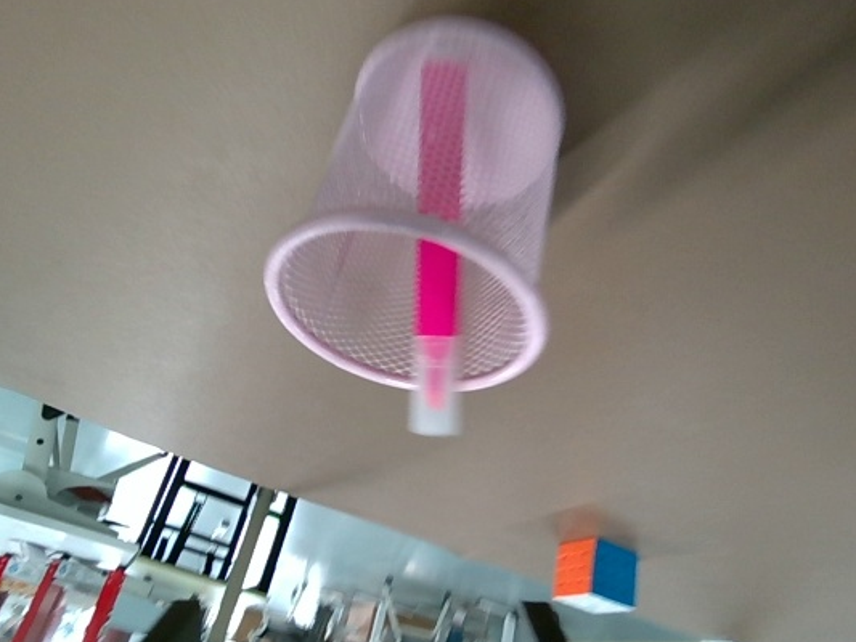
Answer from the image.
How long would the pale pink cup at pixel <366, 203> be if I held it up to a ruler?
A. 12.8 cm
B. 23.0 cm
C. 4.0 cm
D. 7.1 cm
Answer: A. 12.8 cm
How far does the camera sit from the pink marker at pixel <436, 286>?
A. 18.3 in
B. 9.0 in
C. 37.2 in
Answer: B. 9.0 in
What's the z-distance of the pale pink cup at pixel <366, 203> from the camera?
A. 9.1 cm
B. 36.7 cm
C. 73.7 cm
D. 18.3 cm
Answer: D. 18.3 cm
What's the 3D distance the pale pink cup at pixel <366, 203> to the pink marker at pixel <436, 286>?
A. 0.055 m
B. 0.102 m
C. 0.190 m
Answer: A. 0.055 m
